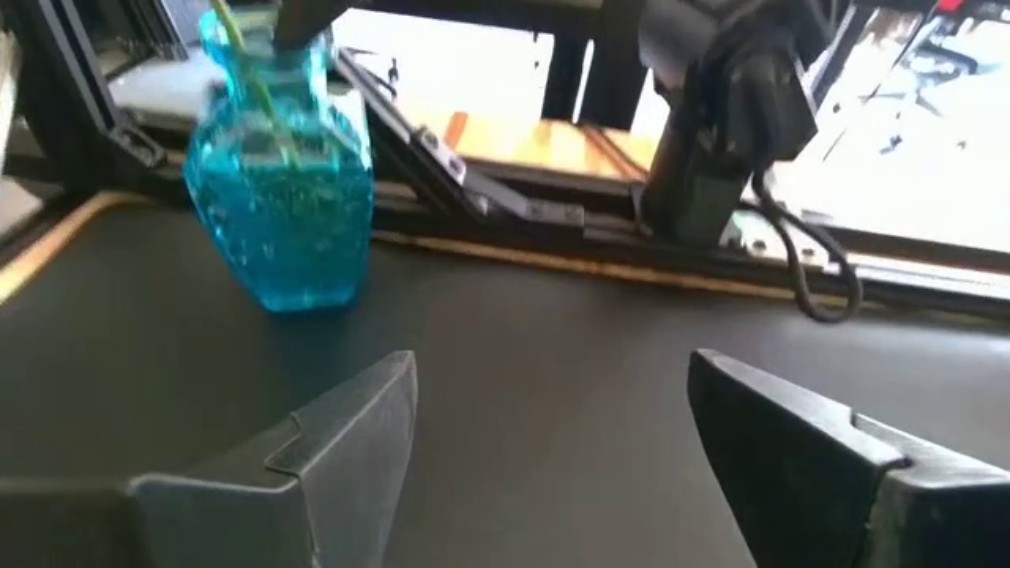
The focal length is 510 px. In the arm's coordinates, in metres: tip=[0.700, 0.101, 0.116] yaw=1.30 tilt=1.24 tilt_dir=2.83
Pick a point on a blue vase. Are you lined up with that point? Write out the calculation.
Blue vase: at (278, 158)
Where the gripper would land, going straight down: below the image
Gap right in the image ≈ -0.100 m
Gap up in the image ≈ 0.108 m
Image right, in the arm's axes = (cos(yaw), sin(yaw)) = (cos(1.30), sin(1.30)) = (0.267, 0.964)
Image up, in the arm's axes = (-sin(yaw), cos(yaw)) = (-0.964, 0.267)
Move = gap right × image right + gap up × image up = -0.100 × (0.267, 0.964) + 0.108 × (-0.964, 0.267) = (-0.131, -0.068) m
Goal = tip + move = (0.700, 0.101) + (-0.131, -0.068) = (0.569, 0.033) m
Distance to move = √((-0.131)² + (-0.068)²) = 0.148 m
Lined up (within 0.02 m)? 0.148 ≥ 0.02, so no
